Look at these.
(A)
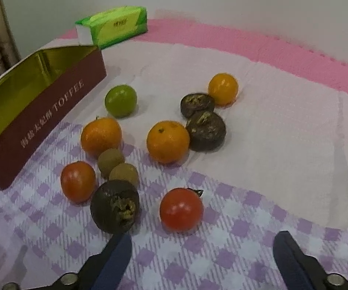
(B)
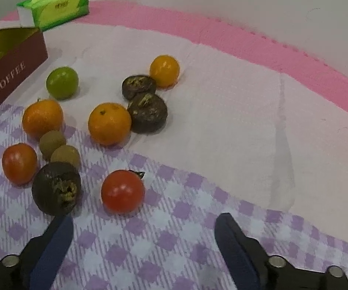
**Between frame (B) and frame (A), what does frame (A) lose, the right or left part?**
right

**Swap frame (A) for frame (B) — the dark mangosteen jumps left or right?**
left

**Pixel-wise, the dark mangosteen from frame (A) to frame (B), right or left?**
left

